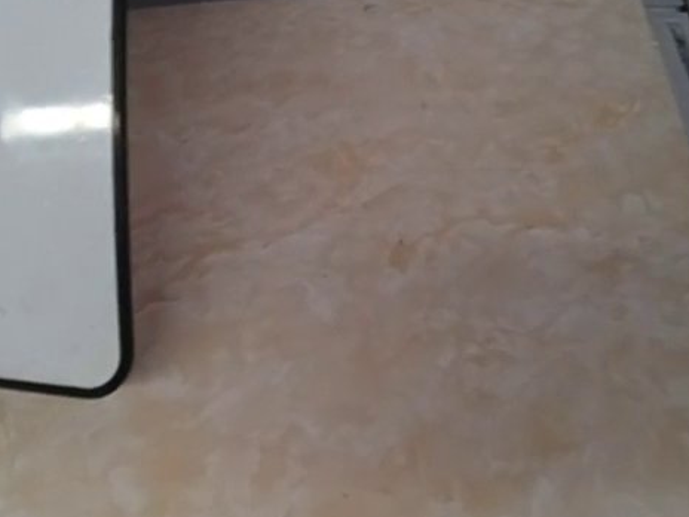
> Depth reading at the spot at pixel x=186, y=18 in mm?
547
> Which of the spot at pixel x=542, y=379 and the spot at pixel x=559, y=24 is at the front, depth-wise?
spot at pixel x=542, y=379
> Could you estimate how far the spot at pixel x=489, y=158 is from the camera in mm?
447
